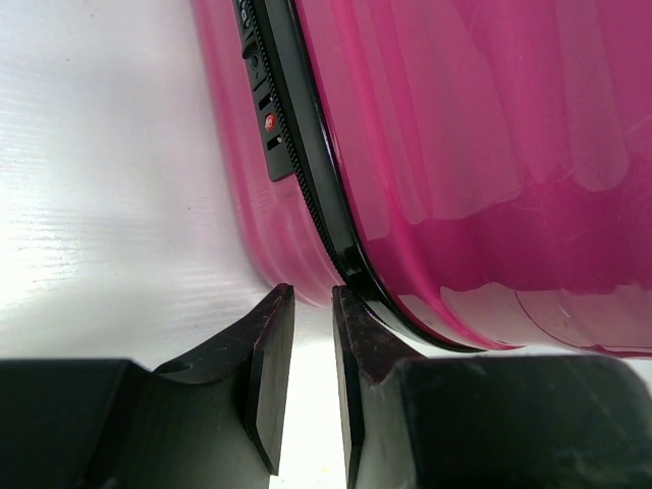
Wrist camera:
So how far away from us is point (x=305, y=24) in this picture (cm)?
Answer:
Approximately 12.0 cm.
